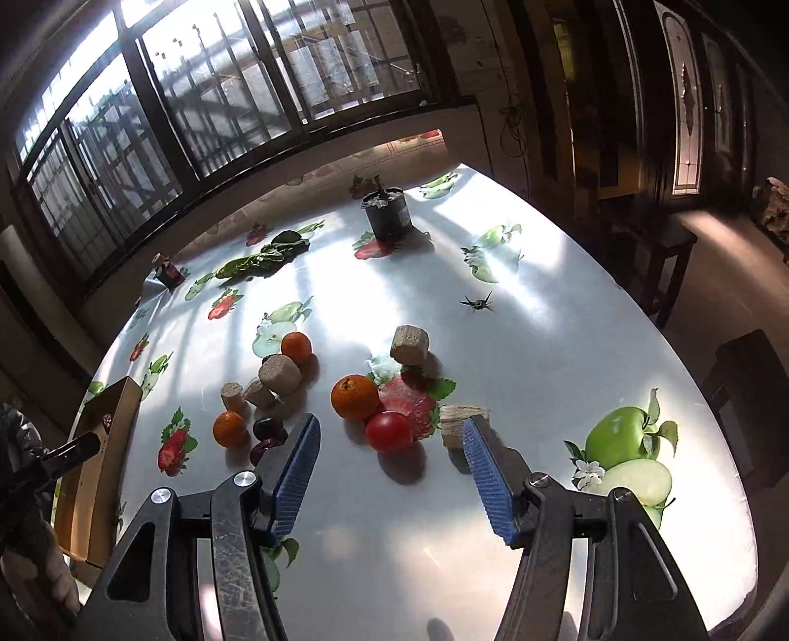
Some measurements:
Would the orange near (354, 395) go between two walls 18 mm apart? True or false?
Answer:
false
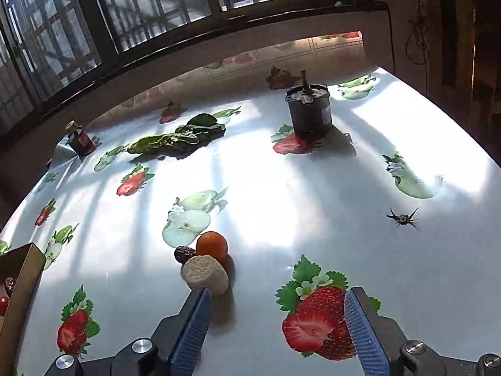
Would the beige chunk near (201, 270) go between two walls 20 mm apart? True or false?
Answer:
false
